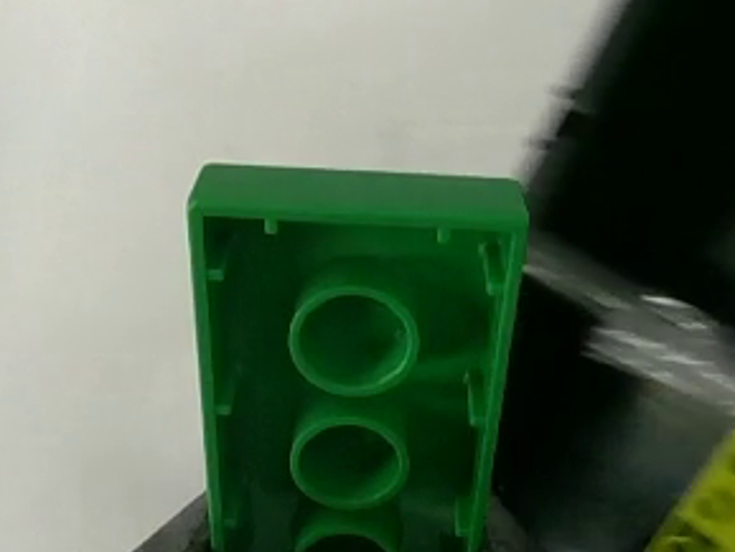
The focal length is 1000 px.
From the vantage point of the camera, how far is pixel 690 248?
0.311 metres

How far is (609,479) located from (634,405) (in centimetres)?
2.6

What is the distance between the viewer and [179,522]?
4.91 inches

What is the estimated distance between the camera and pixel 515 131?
35.7 centimetres

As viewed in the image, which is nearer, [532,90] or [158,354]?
[532,90]

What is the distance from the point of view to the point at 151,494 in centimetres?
45.2

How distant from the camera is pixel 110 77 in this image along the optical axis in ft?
1.604

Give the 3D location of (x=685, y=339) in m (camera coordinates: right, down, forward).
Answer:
(0.074, 0.015, 0.230)

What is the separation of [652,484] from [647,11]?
0.147 metres

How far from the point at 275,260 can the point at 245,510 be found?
0.109 ft

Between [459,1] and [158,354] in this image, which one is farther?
[158,354]

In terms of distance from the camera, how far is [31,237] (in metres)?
0.517

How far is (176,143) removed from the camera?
458 millimetres

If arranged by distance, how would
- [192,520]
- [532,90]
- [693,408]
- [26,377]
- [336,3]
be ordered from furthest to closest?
[26,377], [336,3], [532,90], [693,408], [192,520]

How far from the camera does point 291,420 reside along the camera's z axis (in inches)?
4.63

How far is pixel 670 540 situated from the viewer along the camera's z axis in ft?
0.949

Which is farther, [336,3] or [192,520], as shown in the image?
[336,3]

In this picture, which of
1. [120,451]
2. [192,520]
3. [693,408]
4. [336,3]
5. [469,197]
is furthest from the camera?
[120,451]

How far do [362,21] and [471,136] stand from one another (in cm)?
7.1

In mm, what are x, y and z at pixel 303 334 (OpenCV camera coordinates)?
(-7, 7, 109)

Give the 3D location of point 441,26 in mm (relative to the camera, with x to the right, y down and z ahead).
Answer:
(27, -91, 379)

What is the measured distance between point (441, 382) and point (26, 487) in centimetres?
44.2

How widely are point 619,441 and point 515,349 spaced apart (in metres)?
0.068
